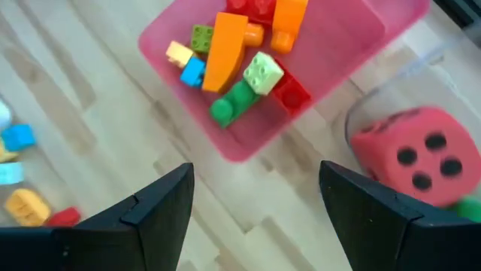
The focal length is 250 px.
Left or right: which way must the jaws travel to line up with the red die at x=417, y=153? From what I can see, right.
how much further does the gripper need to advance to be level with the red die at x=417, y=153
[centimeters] 10.4 cm.
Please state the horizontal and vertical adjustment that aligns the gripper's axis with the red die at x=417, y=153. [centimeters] Shift 15.0 cm to the right and 3.7 cm down.
